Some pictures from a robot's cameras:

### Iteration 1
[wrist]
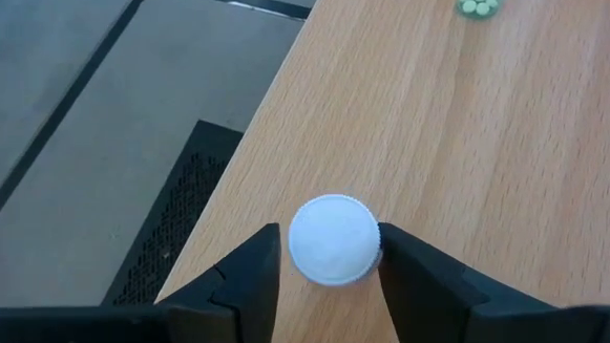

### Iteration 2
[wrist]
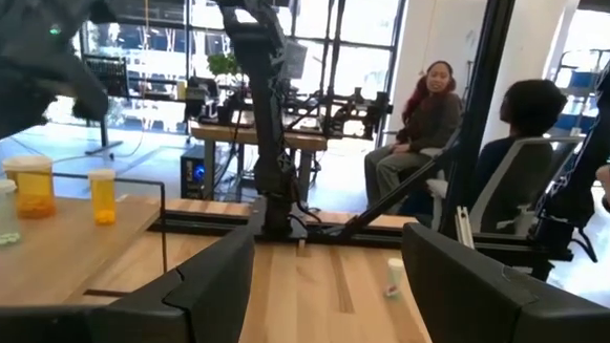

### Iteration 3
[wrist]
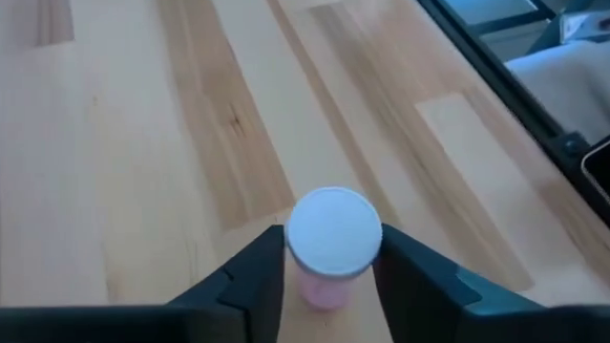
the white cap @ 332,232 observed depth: 9.5 cm
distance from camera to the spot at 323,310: 14.4 cm
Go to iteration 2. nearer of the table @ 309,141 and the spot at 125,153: the table @ 309,141
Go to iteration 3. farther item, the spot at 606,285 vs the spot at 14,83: the spot at 14,83
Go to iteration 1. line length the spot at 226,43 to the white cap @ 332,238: 152.4 cm
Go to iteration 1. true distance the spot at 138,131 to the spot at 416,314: 147.7 cm
